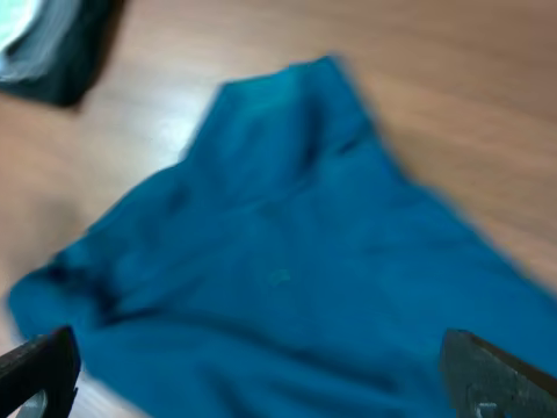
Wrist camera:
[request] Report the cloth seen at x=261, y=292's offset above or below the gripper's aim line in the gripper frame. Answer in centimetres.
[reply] Move 15 cm down.
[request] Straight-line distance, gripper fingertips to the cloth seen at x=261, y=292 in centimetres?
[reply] Something like 27 cm.
